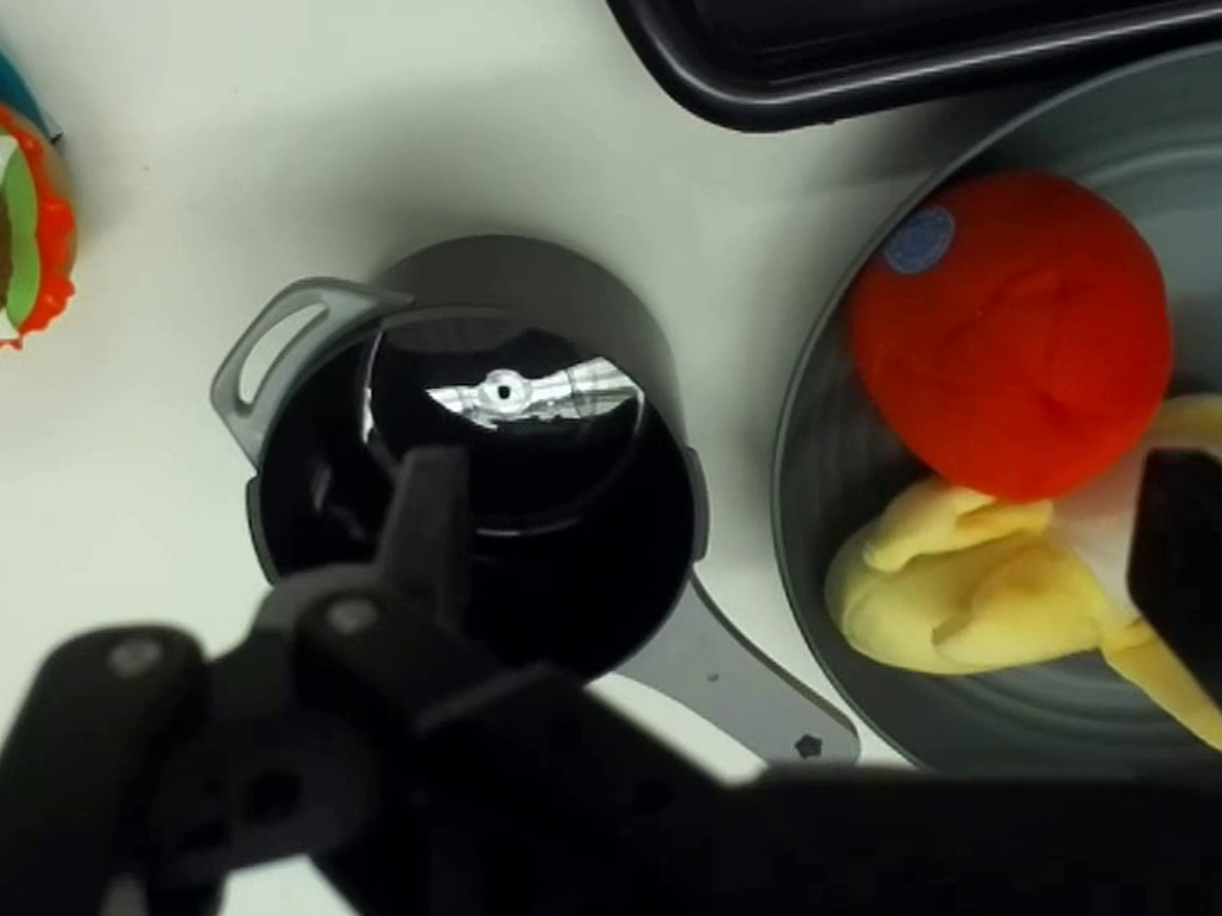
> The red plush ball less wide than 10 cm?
yes
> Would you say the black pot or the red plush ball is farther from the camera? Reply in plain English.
The black pot, by depth.
